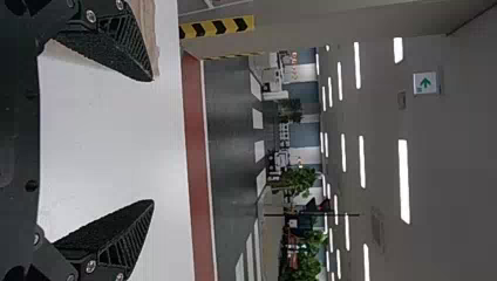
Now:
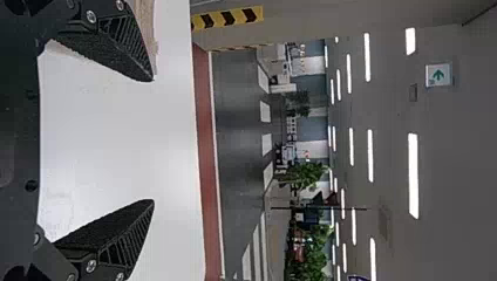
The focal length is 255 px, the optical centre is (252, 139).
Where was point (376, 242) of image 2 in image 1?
[370, 248]
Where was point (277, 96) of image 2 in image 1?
[269, 103]
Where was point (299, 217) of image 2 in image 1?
[293, 223]
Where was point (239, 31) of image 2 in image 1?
[231, 39]
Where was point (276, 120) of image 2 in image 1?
[268, 126]
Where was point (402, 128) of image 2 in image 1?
[392, 134]
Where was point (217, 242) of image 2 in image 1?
[209, 251]
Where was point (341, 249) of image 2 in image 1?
[335, 256]
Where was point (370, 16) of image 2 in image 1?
[359, 26]
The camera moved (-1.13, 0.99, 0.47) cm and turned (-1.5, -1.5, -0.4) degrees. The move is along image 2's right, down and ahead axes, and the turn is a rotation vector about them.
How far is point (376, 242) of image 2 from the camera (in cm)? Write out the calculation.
In image 1: (370, 248)
Lens distortion: small
Corrected for the turn = (370, 248) rotated by (1.5, 1.5, 0.4) degrees = (376, 242)
Shift in x = 376 - 376 = 0 px, too small to triangulate
Estimated depth ≈ 591.3 cm
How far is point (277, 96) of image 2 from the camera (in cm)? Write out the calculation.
In image 1: (269, 103)
Lens distortion: small
Corrected for the turn = (269, 103) rotated by (1.5, 1.5, 0.4) degrees = (276, 96)
Shift in x = 276 - 277 = -1 px, too small to triangulate
Estimated depth ≈ 937.9 cm
